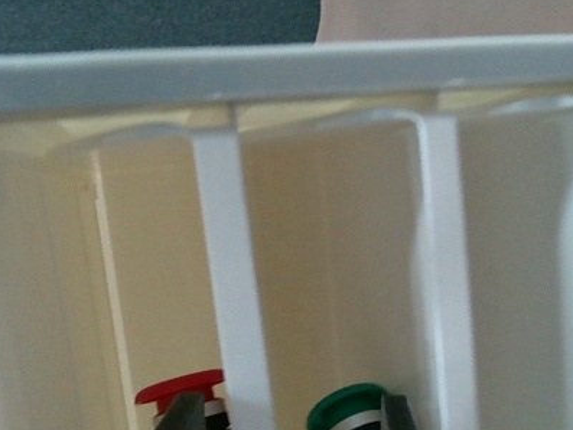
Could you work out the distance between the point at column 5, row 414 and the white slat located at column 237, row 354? Straight-line distance, the point at column 5, row 414 to the white slat located at column 237, row 354: 5.8 cm.
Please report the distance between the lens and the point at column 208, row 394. The point at column 208, row 394 lies at roughly 20.9 cm from the camera.
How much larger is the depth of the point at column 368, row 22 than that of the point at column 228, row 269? The range offset of the point at column 368, row 22 beyond the point at column 228, row 269 is 28.2 cm.
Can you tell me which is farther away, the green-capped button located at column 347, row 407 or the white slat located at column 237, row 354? Between the green-capped button located at column 347, row 407 and the white slat located at column 237, row 354, the more distant from the lens is the green-capped button.
